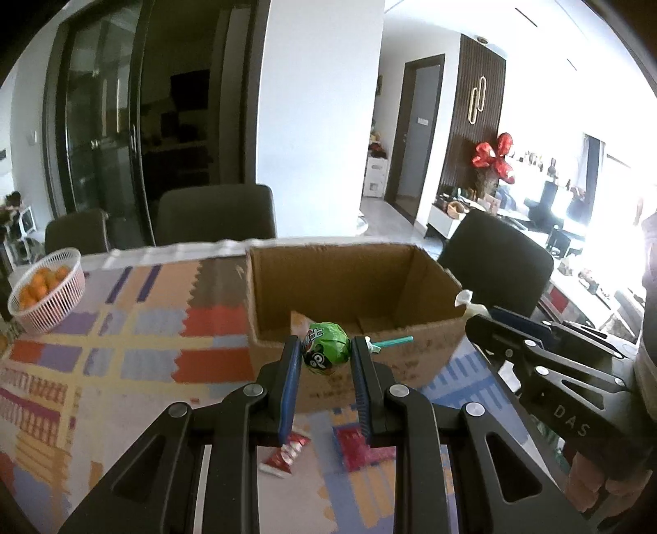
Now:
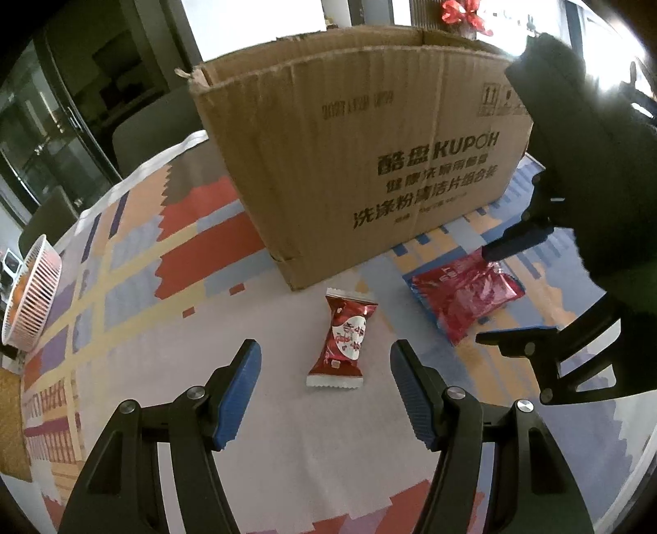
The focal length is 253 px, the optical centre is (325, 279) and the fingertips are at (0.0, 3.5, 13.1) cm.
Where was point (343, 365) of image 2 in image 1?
[281, 464]
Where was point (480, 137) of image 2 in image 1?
[401, 365]
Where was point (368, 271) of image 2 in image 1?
[313, 418]
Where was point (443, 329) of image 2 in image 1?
[344, 463]
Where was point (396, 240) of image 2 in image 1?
[337, 405]
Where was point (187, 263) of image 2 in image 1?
[200, 366]
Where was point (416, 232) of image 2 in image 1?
[351, 403]
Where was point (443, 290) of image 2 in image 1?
[352, 442]
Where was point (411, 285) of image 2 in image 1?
[335, 434]
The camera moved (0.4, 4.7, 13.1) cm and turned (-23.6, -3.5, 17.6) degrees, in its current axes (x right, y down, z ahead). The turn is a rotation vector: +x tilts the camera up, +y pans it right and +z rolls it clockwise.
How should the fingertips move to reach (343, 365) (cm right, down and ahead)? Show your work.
Same point in image 1: (281, 464)
Lens distortion: too large to triangulate
Depth by eye: about 14.2 cm
Right of the camera: about 1.0 cm
Down from the camera: about 5.0 cm
Offset = (right, down, depth) - fingertips = (1.0, 5.0, 14.2) - (0.0, 3.5, 13.1) = (1.0, 1.5, 1.1) cm
Between the fingers? no
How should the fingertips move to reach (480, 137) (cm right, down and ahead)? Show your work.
Same point in image 1: (401, 365)
Lens distortion: too large to triangulate
Depth by eye: about 12.0 cm
Right of the camera: about 9.9 cm
Down from the camera: about -9.0 cm
Offset = (right, down, depth) - fingertips = (9.9, -9.0, 12.0) - (0.0, 3.5, 13.1) = (9.9, -12.5, -1.1) cm
Between the fingers? no
